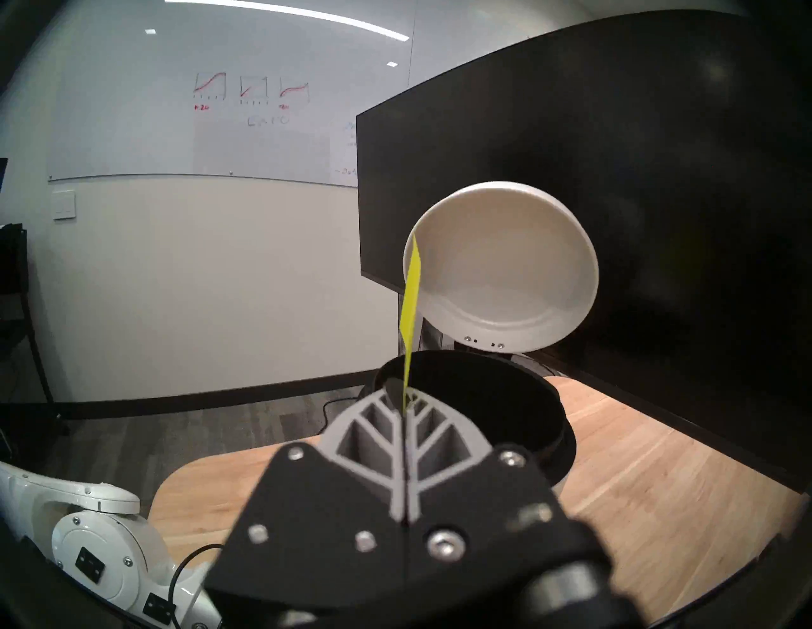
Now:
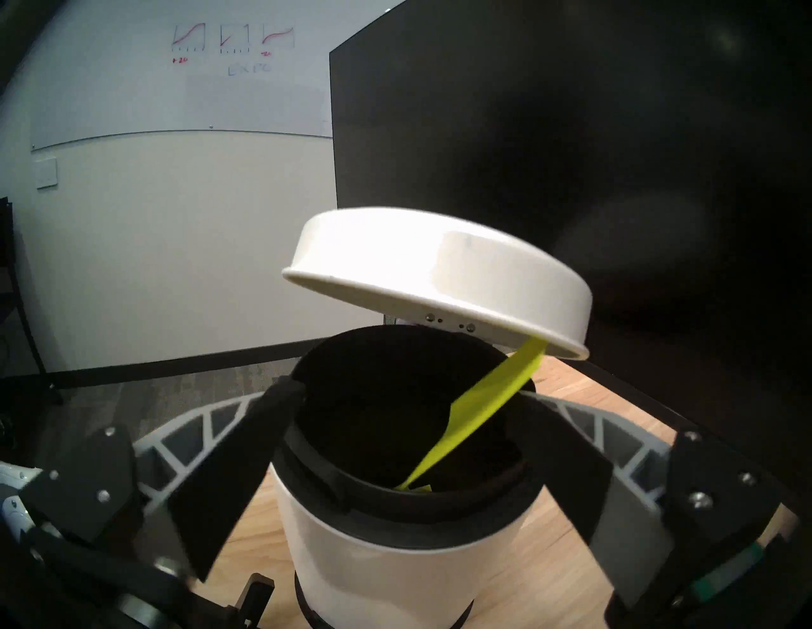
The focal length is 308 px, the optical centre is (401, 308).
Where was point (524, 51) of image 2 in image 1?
[536, 131]
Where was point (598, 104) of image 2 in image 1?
[595, 175]
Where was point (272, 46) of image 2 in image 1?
[290, 100]
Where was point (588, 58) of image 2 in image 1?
[588, 138]
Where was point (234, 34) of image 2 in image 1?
[253, 86]
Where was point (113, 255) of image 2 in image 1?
[128, 290]
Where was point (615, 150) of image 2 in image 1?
[608, 210]
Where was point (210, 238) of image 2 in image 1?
[225, 277]
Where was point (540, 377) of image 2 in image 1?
hidden
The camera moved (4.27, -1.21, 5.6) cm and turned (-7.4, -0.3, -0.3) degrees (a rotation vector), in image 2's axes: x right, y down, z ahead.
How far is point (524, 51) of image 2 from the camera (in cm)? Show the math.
In image 1: (536, 131)
Lens distortion: too large to triangulate
Depth by eye ≈ 22.1 cm
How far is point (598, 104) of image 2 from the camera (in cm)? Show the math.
In image 1: (595, 175)
Lens distortion: too large to triangulate
Depth by eye ≈ 18.8 cm
